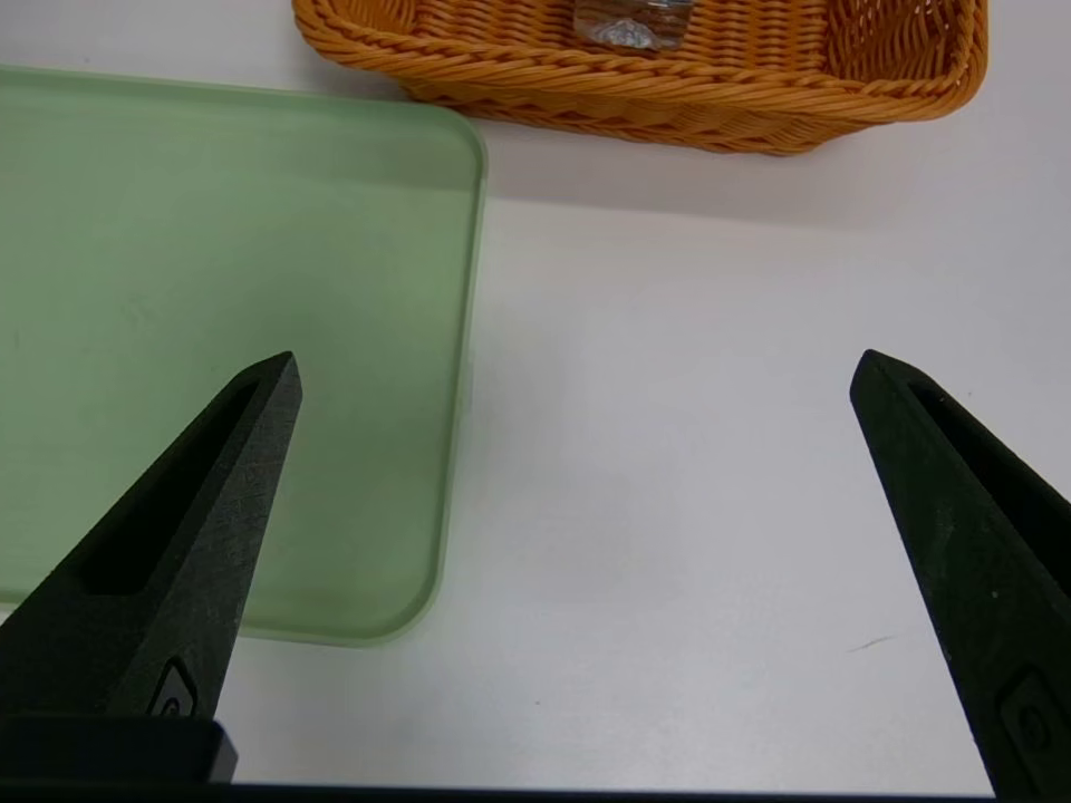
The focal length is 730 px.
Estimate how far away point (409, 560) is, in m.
0.330
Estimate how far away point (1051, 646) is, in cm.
7.1
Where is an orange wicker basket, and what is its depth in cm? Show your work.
Location: (537, 81)
Edges: (393, 76), (982, 76)
Span in pixels = 982 - 393 = 589 px
Physical span ~ 24.5 cm
Depth = focal length * physical span / span in pixels = 730 * 24.5 / 589 = 30.4 cm
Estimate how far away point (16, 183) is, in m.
0.370
